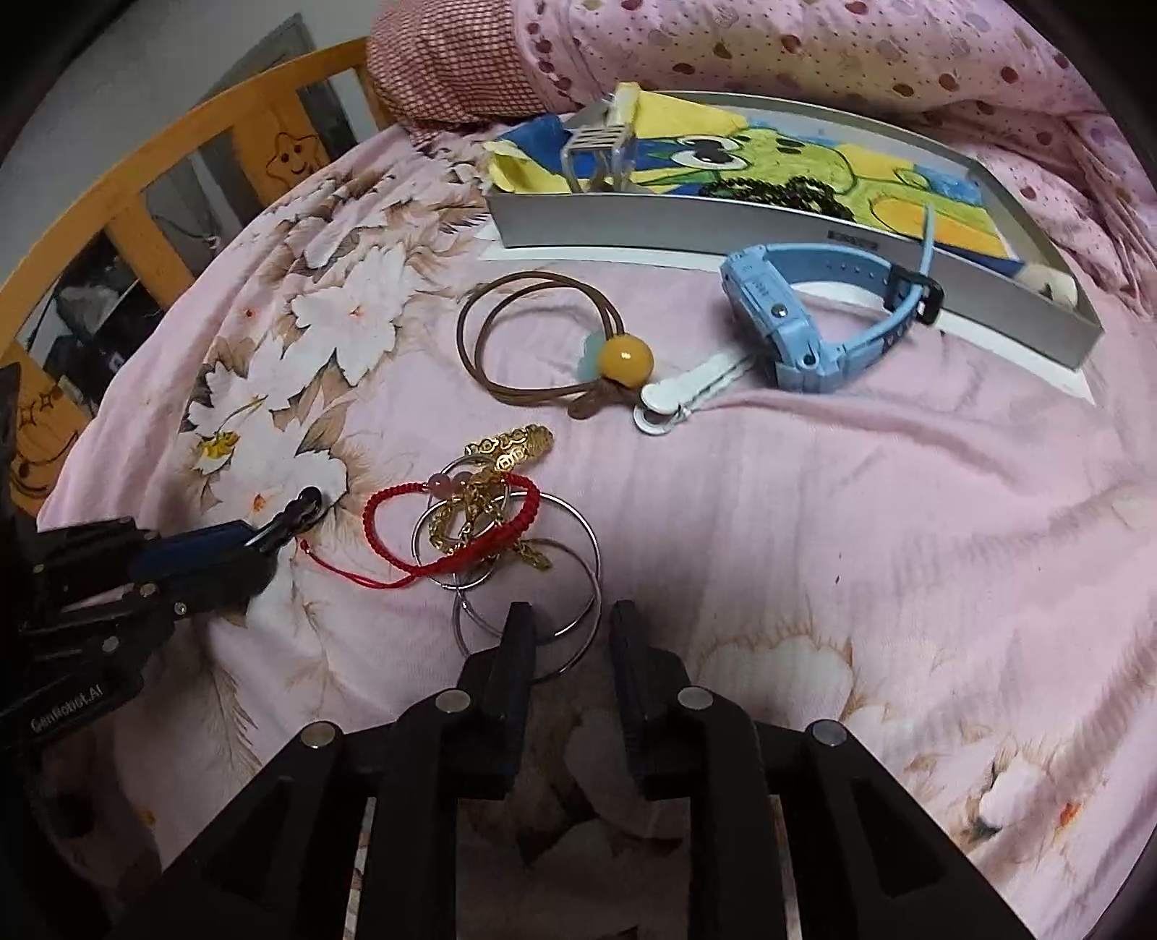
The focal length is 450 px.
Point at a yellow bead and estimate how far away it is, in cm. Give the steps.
Location: (624, 357)
Edges: (601, 348), (651, 371)
Span in pixels = √((651 − 601)² + (371 − 348)²) = 55 px
Physical span ≈ 1.7 cm
Depth = focal length × physical span ÷ span in pixels = 450 × 1.7 ÷ 55 = 13.9 cm
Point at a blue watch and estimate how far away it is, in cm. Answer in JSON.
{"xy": [801, 360], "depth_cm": 11.6}
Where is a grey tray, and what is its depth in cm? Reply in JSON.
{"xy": [616, 220], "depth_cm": 17.9}
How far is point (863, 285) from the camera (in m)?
0.12
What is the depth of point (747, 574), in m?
0.11
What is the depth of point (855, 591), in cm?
10.1
